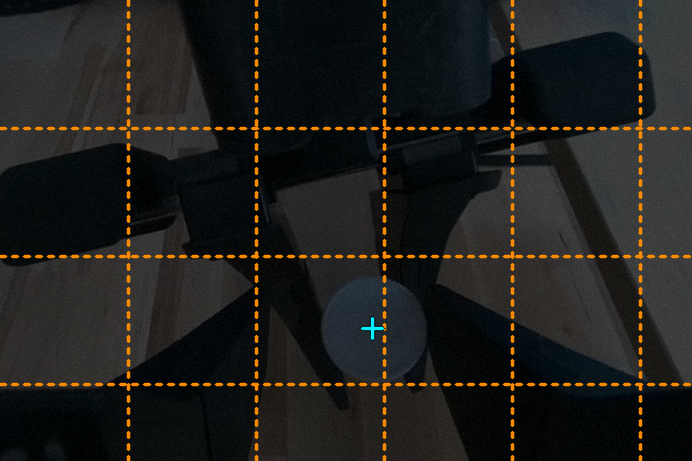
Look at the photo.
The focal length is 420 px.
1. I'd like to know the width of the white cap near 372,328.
2.6 cm
